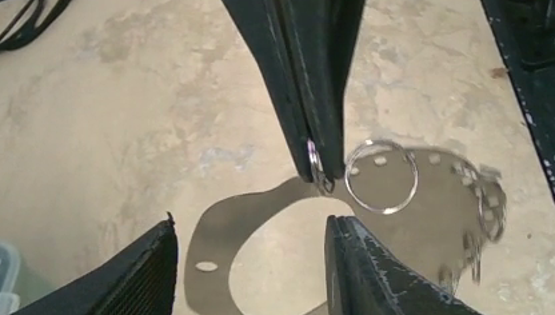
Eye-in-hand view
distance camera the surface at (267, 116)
Approx. 22in.
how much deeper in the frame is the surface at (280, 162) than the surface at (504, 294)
Approx. 5in.
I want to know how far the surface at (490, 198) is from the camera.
Approx. 17in.
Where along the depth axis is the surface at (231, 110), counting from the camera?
Approx. 22in.
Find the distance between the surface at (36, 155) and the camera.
Approx. 25in.
